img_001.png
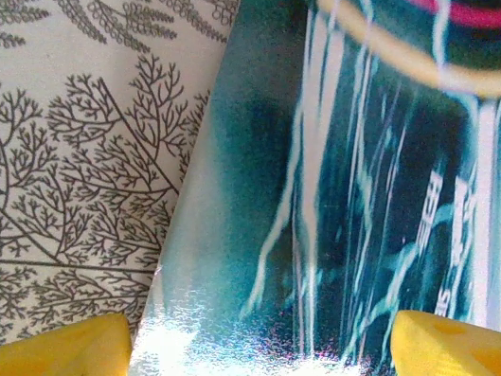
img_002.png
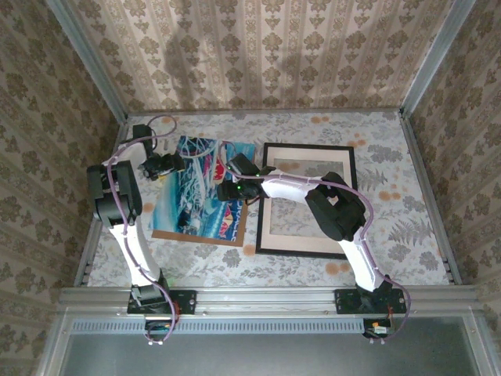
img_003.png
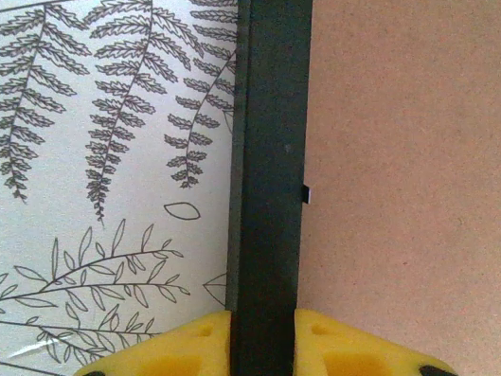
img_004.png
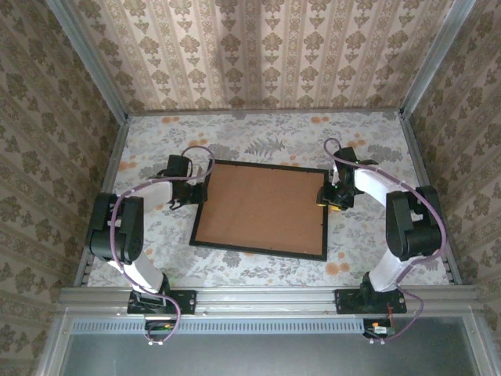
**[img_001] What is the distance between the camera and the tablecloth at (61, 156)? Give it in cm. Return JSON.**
{"estimate_cm": 8.4}

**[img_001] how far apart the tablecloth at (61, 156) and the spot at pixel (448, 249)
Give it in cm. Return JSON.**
{"estimate_cm": 12.0}

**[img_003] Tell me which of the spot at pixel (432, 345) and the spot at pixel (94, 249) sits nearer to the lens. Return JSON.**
{"estimate": "spot at pixel (94, 249)"}

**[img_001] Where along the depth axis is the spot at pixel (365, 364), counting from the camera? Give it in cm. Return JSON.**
{"estimate_cm": 12.0}

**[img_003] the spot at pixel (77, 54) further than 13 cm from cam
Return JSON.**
{"estimate": false}

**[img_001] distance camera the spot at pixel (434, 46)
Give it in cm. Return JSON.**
{"estimate_cm": 10.8}

